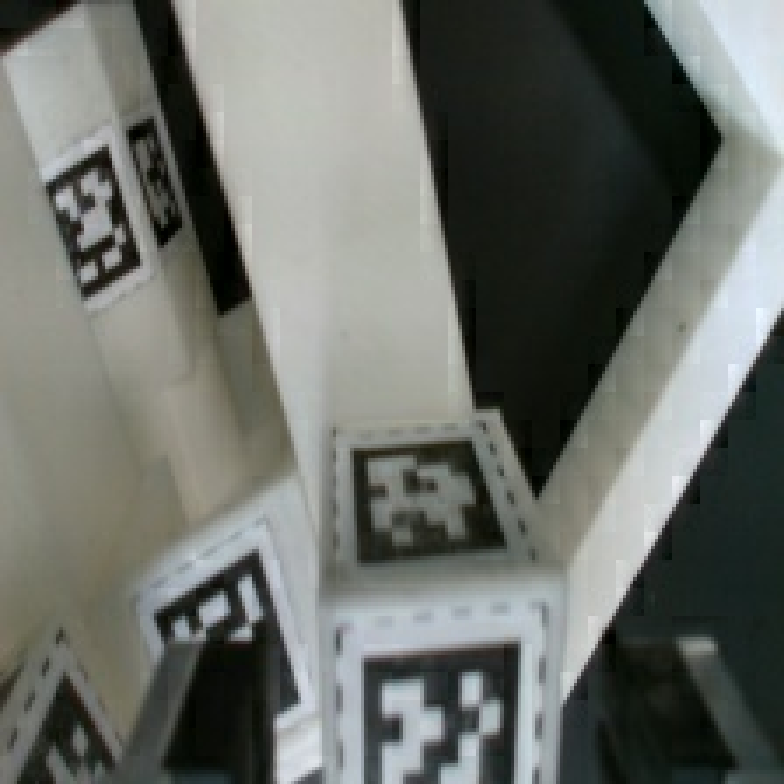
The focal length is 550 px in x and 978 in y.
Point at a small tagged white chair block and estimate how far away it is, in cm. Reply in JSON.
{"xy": [442, 593], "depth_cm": 6.6}
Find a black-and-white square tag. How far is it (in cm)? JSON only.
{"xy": [145, 138], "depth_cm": 15.9}
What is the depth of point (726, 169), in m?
0.185
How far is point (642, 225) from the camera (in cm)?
19.5
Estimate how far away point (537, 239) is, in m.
0.193
